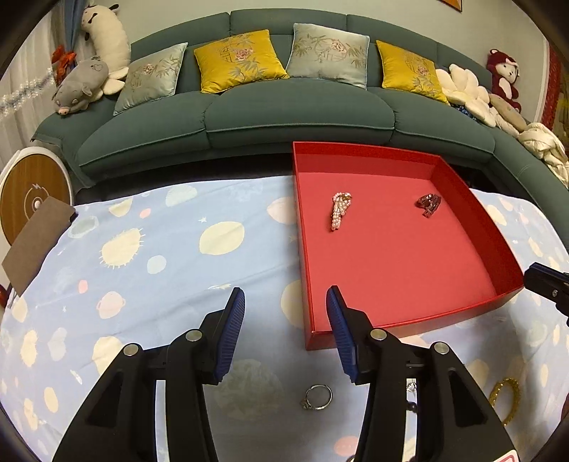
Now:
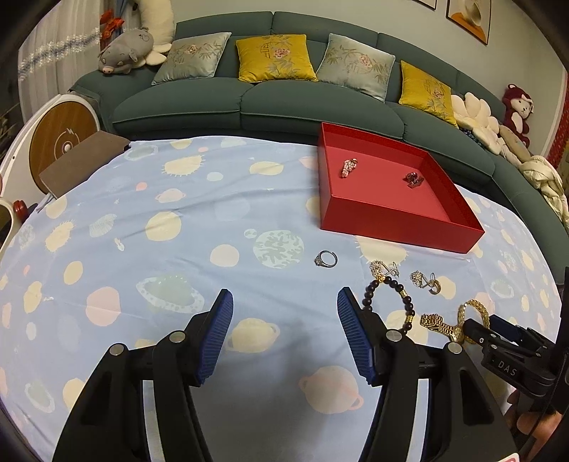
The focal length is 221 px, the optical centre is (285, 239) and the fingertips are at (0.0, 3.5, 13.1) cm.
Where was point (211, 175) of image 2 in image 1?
[152, 263]
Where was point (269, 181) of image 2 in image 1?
[225, 266]
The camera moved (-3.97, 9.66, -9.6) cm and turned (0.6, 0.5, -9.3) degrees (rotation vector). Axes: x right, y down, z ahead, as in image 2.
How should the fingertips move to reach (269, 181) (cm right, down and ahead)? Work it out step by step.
In image 1: (225, 266)
Lens distortion: small
Without the rotation = (225, 266) rotated by (-0.6, -0.5, 9.3) degrees = (219, 258)
Disparity in y = 258 − 181 = 77 px
Pixels from centre = 258 − 239 = 19 px
Depth = (focal length × move down − pixels from centre × move ahead) ÷ disparity = (221 × 9.66 − 19 × (-9.6)) ÷ 77 = (2134.86 − (-182.4)) ÷ 77 = 2317.26 ÷ 77 = 30.1 cm
Right of the camera = (x − centre x) × depth ÷ focal length = (269 − 285) × 30.1 ÷ 221 = -2.2 cm
Down from the camera = (y − centre y) × depth ÷ focal length = (181 − 239) × 30.1 ÷ 221 = -7.9 cm
From the fingertips = (right, down, depth) − fingertips = (-2.2, -7.9, 30.1) − (0.0, 3.5, 13.1) = (-2.2, -11.4, 17.0) cm
Is that point where the fingertips would close? no
